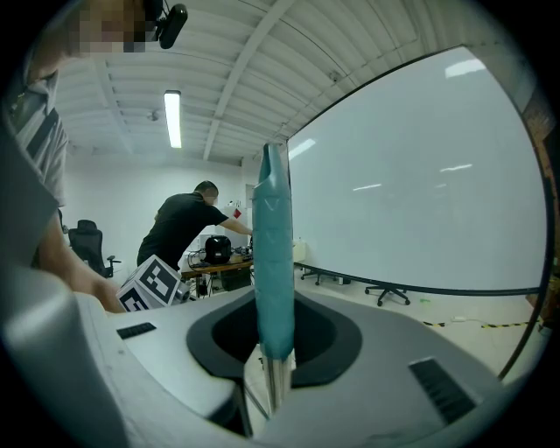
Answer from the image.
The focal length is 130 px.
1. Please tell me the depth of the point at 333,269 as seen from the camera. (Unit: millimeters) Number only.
585
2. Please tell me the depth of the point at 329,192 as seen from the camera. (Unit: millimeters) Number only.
602
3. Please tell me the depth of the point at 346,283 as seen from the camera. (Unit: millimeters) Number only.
2021
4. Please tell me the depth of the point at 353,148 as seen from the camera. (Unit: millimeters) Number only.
477
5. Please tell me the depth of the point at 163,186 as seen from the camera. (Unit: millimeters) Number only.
2126
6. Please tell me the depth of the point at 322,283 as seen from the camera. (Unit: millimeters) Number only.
2146
